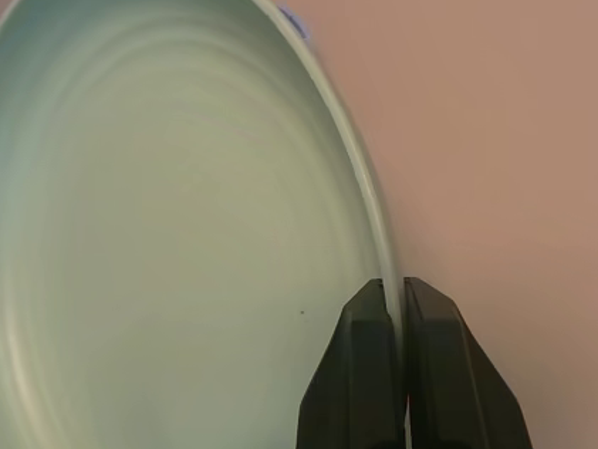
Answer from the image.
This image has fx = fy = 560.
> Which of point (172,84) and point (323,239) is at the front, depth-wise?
That would be point (323,239).
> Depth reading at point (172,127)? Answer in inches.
Somewhere near 7.0 in.
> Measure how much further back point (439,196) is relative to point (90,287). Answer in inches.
Depth difference is 1.6 in.
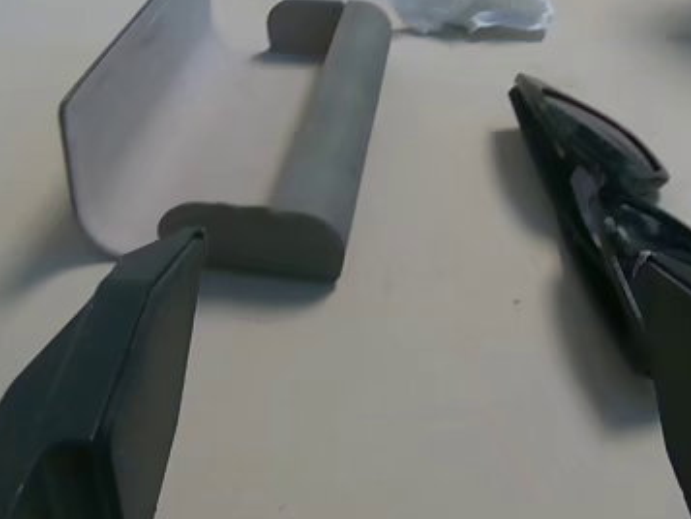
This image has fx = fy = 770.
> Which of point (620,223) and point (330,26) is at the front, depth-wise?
That would be point (620,223).
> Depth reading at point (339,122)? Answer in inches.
Somewhere near 10.2 in.
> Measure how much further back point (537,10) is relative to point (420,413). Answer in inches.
Depth difference is 6.2 in.
